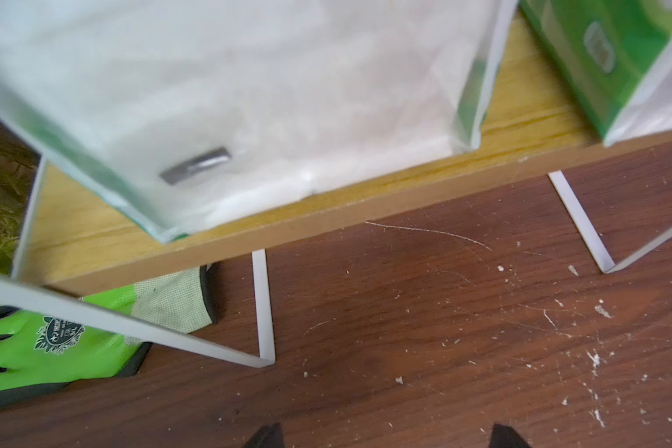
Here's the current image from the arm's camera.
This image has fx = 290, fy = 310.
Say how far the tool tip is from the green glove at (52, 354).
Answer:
28.5 centimeters.
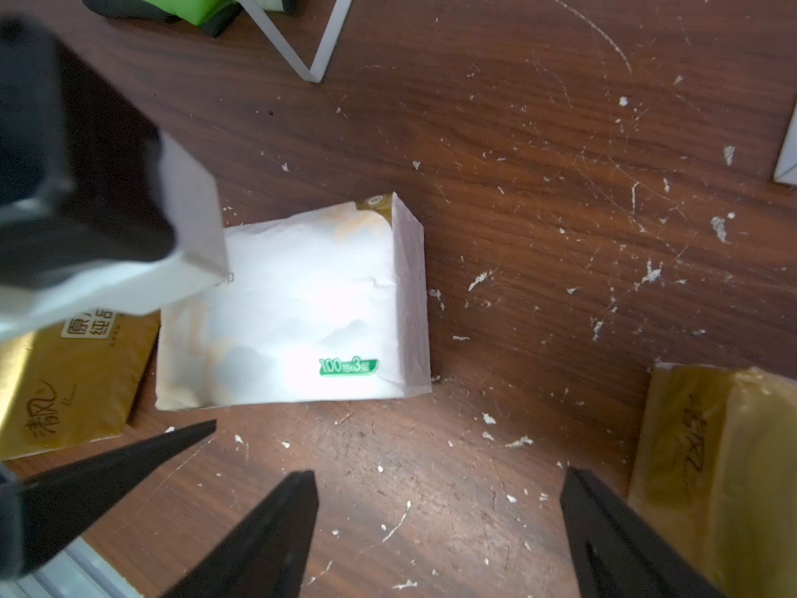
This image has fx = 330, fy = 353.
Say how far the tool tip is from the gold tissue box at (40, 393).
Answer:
24.5 centimeters.
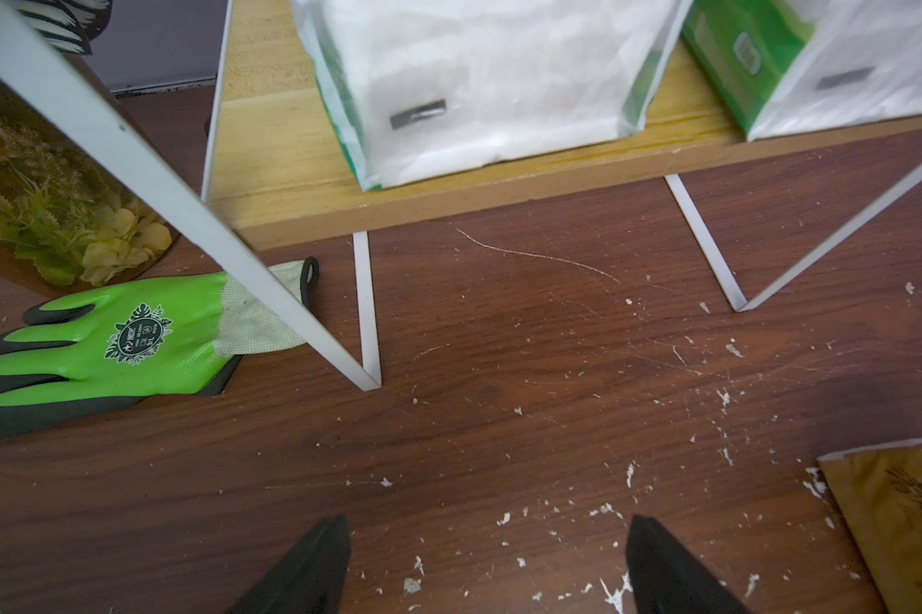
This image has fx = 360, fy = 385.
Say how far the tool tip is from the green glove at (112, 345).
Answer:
30.3 centimeters.
